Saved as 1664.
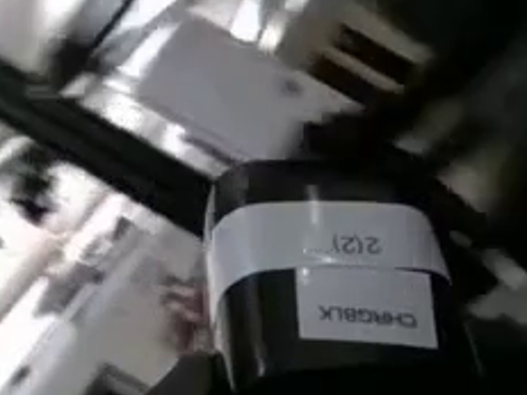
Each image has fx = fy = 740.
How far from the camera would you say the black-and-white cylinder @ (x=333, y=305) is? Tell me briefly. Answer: 0.10 m or so.
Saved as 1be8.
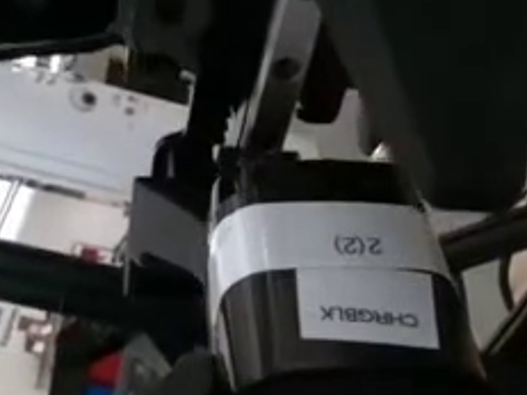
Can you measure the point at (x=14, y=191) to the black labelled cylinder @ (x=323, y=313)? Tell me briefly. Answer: Close to 4.79 m.
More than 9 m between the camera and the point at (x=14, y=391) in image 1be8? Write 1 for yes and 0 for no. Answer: 0
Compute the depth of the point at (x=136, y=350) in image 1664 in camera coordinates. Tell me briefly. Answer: About 4.28 m from the camera.
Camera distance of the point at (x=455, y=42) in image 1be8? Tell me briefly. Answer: About 0.09 m from the camera.
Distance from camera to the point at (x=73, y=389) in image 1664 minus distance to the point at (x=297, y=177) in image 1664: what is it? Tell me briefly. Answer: Roughly 3.95 m.
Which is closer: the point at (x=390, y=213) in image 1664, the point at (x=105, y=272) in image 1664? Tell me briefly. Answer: Should be the point at (x=390, y=213) in image 1664.
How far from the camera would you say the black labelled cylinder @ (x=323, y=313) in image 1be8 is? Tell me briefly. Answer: It's 0.09 m away.
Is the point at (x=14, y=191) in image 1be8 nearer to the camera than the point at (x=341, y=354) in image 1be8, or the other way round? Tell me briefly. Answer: The point at (x=341, y=354) in image 1be8 is nearer the lens.
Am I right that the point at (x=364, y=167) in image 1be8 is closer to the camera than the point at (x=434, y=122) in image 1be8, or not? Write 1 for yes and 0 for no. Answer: 0
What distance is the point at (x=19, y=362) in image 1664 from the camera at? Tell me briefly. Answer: Estimated at 3.94 m.
